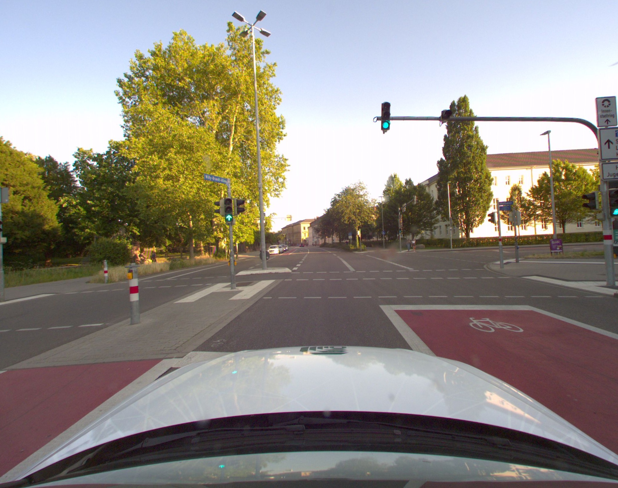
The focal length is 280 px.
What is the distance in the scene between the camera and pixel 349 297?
25.9ft

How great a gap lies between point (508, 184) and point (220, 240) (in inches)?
1982

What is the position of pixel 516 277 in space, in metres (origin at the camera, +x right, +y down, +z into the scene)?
(8.63, 1.35, 11.49)

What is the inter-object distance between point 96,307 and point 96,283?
947 centimetres

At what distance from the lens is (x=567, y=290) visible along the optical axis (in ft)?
27.4

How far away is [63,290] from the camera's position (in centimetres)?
1387

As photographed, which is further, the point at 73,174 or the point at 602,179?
the point at 73,174

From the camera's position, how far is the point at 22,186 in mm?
28613

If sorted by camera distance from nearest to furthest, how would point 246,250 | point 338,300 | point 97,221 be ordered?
point 338,300 < point 97,221 < point 246,250

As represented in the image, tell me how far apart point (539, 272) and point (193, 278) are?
16685 millimetres

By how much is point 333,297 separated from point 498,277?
8004mm

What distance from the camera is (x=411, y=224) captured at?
43.6 meters

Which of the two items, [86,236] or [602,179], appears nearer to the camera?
[602,179]

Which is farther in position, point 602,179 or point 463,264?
point 463,264

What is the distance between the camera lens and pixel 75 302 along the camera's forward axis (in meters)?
10.1

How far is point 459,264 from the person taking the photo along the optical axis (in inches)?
686

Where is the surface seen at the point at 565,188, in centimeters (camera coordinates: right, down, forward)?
(3645, -784, 3879)

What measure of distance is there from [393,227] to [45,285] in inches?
1646

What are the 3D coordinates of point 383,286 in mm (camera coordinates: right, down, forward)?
(2615, 1434, 9773)

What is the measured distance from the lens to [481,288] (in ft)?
29.4

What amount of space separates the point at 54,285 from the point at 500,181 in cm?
6058

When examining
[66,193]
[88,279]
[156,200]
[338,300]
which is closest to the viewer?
[338,300]

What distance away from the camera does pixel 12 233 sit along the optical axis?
2699 centimetres
